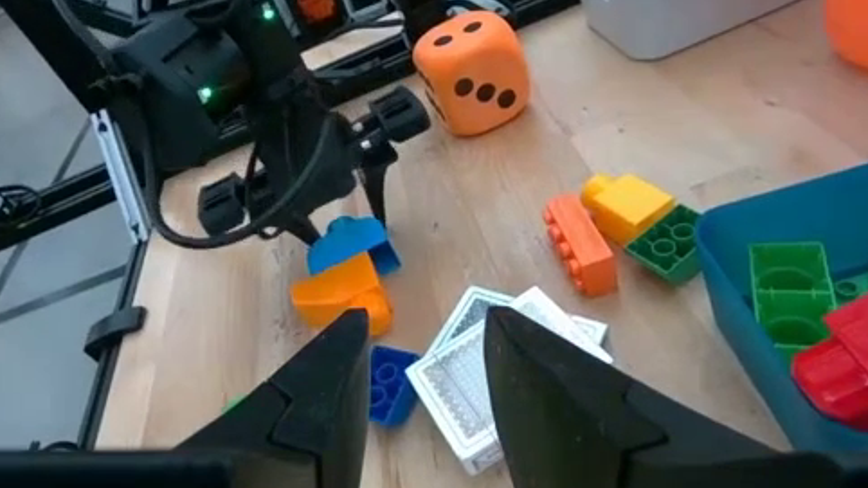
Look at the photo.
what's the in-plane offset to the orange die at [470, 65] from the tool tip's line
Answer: right by 0.073 metres, up by 0.015 metres
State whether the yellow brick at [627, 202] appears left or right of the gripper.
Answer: right
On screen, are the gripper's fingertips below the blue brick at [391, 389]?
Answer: no
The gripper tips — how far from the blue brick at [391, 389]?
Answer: about 0.250 metres
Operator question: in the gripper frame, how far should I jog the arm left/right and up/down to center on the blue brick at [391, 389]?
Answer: right by 0.003 metres, down by 0.155 metres
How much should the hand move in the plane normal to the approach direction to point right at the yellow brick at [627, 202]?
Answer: right by 0.151 metres, down by 0.055 metres
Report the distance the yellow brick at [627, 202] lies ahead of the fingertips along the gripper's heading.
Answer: about 0.249 metres
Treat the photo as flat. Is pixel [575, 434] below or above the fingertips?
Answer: below
